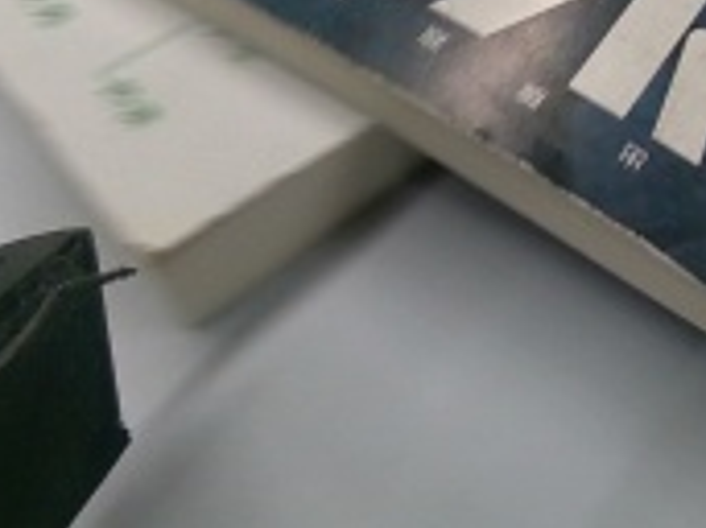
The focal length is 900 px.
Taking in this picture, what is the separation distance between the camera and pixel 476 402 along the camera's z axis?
0.11 m

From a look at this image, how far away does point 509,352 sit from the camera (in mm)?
111

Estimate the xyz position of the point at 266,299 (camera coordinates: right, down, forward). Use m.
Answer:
(-0.011, 0.005, 0.117)

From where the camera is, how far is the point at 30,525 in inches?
3.13

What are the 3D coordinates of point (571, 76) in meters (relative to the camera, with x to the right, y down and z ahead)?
(0.024, -0.020, 0.095)

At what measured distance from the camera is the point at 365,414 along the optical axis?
109 mm

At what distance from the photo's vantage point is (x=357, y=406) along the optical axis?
0.359 ft

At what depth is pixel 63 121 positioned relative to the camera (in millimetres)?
110

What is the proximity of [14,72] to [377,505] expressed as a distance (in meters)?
0.07

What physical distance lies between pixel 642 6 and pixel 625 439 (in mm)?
50

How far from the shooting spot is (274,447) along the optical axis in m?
0.11

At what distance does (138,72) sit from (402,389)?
50mm

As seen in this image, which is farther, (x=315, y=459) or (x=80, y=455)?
(x=315, y=459)

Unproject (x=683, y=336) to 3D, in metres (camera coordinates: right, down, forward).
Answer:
(0.042, 0.009, 0.109)

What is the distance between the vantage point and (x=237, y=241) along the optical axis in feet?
0.35

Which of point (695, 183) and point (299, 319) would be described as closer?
point (695, 183)

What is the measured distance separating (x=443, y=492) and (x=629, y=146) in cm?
4.5

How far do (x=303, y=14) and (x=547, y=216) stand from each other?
1.50 inches

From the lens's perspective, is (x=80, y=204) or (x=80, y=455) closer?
(x=80, y=455)

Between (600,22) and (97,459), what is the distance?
69 millimetres

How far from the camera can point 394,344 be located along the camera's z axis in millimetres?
113
